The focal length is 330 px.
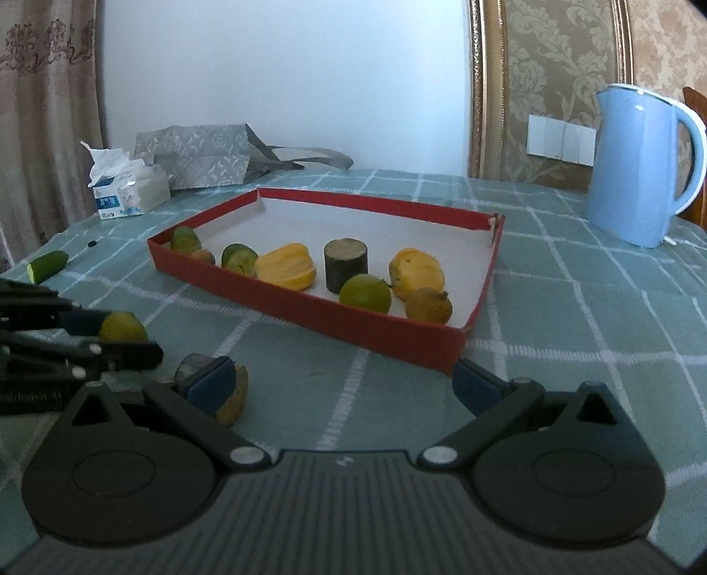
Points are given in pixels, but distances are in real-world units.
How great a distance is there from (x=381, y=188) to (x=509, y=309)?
0.341 metres

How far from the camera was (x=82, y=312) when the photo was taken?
0.536 feet

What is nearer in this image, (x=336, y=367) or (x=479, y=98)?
(x=336, y=367)

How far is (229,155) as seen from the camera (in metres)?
0.564

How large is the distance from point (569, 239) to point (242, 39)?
90.4 centimetres

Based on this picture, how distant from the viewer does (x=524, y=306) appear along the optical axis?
0.239 meters

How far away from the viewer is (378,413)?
167mm

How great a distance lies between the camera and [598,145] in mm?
371

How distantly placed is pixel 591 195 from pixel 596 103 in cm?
32.0

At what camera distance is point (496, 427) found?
0.064m

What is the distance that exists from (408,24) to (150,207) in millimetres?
696

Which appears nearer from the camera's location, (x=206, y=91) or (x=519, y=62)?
(x=519, y=62)

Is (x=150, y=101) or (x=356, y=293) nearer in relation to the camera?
(x=356, y=293)

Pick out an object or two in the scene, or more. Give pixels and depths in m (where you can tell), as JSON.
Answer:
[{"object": "dark cylinder", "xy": [344, 265], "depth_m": 0.248}, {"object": "tissue pack", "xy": [128, 191], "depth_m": 0.476}, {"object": "blue kettle", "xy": [641, 163]}, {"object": "tray", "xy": [354, 327], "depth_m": 0.203}, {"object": "grey bag", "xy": [199, 155], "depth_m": 0.568}]

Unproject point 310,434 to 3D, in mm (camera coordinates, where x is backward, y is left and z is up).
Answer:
(-155, 17, -78)

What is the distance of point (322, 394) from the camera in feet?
0.590

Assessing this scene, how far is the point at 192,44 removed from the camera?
0.720 m

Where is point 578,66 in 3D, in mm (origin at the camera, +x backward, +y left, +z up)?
(-461, -508, 469)
